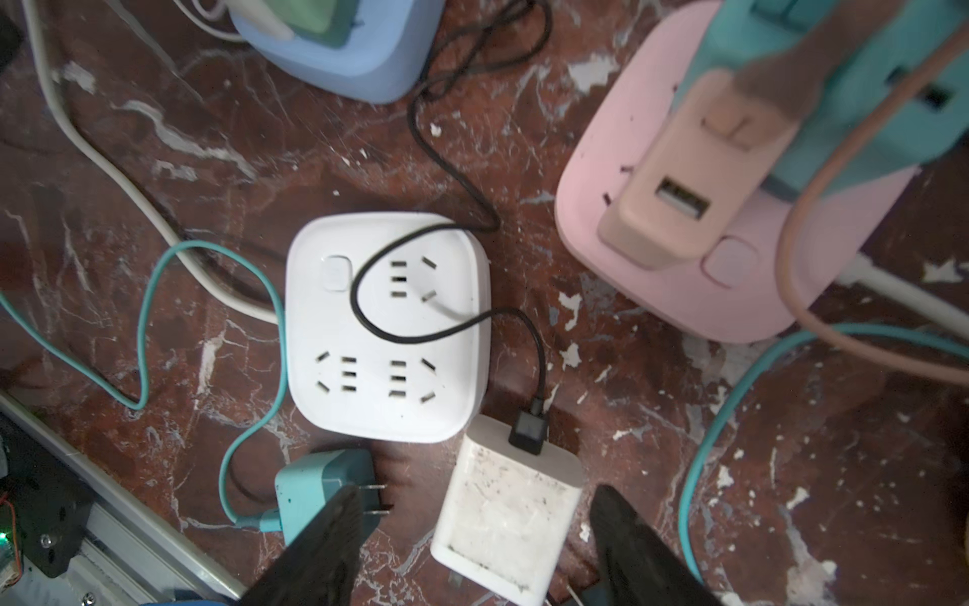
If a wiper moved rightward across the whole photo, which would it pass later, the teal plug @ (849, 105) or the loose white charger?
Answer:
the teal plug
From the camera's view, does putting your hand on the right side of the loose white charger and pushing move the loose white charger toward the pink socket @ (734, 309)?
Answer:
no
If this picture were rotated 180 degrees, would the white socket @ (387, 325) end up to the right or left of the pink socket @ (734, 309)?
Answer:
right
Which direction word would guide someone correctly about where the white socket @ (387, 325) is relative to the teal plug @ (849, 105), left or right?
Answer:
left
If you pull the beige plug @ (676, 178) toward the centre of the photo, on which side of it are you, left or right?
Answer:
left
